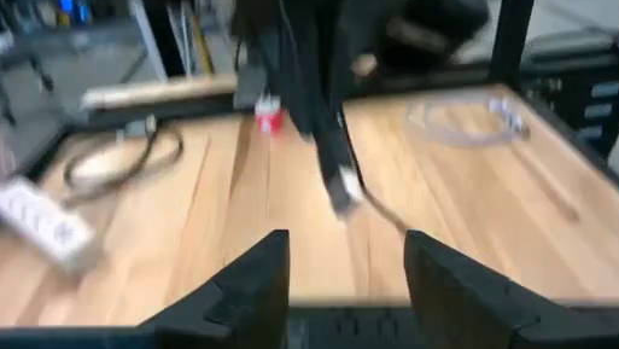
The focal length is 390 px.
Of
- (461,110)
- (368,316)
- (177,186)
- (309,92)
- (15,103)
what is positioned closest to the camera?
(309,92)

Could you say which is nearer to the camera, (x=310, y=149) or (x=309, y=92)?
(x=309, y=92)

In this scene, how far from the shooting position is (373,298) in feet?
1.137

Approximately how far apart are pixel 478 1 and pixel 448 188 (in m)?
0.283

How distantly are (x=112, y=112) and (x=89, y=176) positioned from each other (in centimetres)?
17.7

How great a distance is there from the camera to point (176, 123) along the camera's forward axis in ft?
2.161

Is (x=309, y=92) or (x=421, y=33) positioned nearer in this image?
(x=309, y=92)

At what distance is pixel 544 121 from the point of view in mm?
550

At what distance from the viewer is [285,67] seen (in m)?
0.170

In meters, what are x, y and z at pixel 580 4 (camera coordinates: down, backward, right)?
(-1.447, -3.286, 2.307)

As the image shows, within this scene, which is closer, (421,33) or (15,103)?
(421,33)

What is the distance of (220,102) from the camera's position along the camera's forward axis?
674mm

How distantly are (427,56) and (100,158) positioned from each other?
528mm

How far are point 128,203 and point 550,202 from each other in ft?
1.637

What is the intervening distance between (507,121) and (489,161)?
0.110m

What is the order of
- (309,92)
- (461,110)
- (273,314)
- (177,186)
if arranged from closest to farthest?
(273,314) < (309,92) < (177,186) < (461,110)

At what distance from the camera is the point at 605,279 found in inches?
13.23

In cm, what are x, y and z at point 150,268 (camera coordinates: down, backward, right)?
(9.8, -40.4, -16.5)

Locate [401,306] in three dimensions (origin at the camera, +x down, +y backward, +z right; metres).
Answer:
(0.104, -0.308, 0.073)

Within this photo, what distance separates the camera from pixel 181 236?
1.441 feet

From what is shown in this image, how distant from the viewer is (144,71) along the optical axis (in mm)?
3234

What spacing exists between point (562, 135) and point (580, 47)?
11.37 inches

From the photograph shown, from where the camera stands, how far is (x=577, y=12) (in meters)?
3.133
